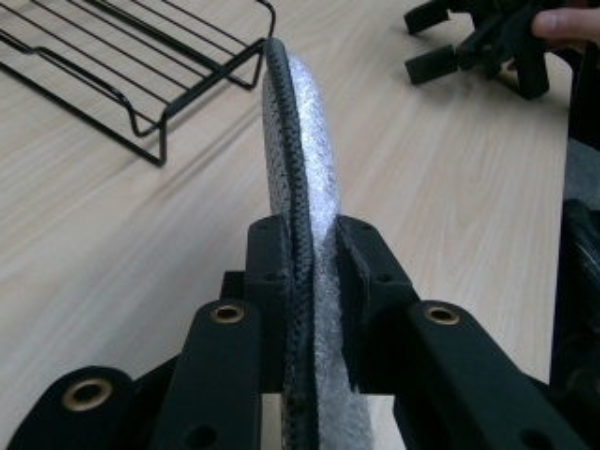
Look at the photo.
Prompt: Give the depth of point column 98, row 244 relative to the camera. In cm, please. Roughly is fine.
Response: It's 20 centimeters away.

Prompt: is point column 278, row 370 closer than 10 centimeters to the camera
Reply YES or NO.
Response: YES

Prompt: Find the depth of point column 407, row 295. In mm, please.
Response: The camera is 78 millimeters from point column 407, row 295.

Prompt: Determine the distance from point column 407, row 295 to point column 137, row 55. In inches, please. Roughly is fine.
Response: Looks like 12 inches.

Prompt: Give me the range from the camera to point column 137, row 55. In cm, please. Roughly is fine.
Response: 30 centimeters, roughly.

